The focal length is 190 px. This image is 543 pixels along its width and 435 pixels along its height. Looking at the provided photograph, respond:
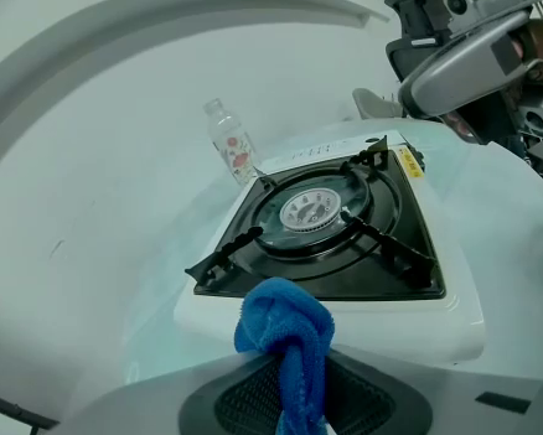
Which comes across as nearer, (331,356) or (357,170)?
(331,356)

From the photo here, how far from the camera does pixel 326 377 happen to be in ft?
0.233

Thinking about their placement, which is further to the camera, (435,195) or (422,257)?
(435,195)

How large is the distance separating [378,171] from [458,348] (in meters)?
0.188

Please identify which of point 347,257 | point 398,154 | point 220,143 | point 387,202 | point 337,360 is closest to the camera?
point 337,360

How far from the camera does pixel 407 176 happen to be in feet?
0.556

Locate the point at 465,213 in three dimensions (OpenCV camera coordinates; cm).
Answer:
(26.5, -2.0, 18.3)

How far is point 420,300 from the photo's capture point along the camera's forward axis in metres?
0.081

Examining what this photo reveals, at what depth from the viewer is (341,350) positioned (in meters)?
0.078

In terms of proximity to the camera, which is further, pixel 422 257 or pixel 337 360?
pixel 422 257

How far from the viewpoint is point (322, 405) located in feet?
0.212

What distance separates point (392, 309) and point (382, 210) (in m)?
0.093

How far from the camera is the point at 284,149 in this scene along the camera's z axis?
0.696 metres

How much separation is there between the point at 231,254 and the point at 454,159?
44.7 centimetres

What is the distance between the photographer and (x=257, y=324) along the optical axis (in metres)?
0.094

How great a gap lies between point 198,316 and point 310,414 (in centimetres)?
12.6

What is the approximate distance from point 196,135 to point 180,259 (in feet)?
1.667

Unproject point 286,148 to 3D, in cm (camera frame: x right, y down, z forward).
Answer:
(5.4, -26.0, 69.7)

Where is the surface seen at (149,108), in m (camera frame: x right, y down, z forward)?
(-0.423, -0.390, 0.581)

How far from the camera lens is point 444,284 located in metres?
0.080

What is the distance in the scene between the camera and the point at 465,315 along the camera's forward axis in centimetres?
6.1

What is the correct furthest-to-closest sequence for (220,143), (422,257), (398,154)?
(220,143), (398,154), (422,257)

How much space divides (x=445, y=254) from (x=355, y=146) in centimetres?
22.1
